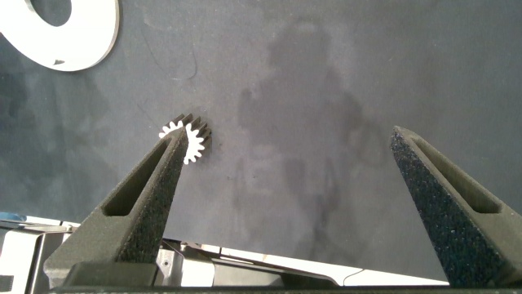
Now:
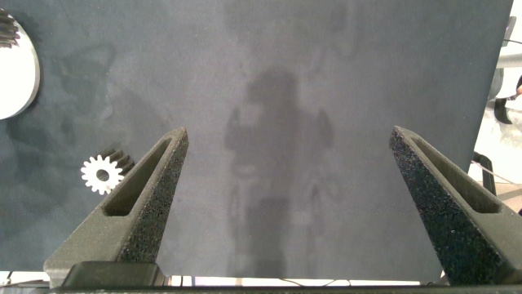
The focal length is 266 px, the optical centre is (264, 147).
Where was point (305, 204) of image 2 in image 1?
[393, 195]
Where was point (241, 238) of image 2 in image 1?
[315, 221]
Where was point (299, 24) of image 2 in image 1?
out of view
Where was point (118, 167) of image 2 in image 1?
[199, 135]
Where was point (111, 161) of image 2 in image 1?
[192, 128]
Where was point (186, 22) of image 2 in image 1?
out of view
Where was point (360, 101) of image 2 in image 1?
[491, 86]
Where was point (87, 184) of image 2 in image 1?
hidden
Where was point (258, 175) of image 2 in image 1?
[348, 158]
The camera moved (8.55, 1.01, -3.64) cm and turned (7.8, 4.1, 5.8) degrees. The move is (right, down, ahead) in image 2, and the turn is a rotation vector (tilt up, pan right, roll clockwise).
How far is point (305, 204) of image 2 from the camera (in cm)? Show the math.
Same point in image 1: (393, 195)
Lens distortion: small
With the camera's turn undone = (393, 195) rotated by (-7.8, -4.1, -5.8) degrees = (380, 219)
Shift in x = 380 - 305 = 75 px
Pixels from centre = 380 - 264 = 116 px
Depth = (focal length × move right - pixels from centre × move ahead) / shift = (266 × 8.55 - 116 × (-3.64)) / 75 = (2274.3 - (-422.24)) / 75 = 2696.54 / 75 = 36.0 cm
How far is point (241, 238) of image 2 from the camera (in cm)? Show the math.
Same point in image 1: (315, 221)
Lens distortion: small
With the camera's turn undone = (315, 221) rotated by (-7.8, -4.1, -5.8) degrees = (307, 256)
Shift in x = 307 - 241 = 66 px
Pixels from centre = 307 - 264 = 43 px
Depth = (focal length × move right - pixels from centre × move ahead) / shift = (266 × 8.55 - 43 × (-3.64)) / 66 = (2274.3 - (-156.52)) / 66 = 2430.82 / 66 = 36.8 cm
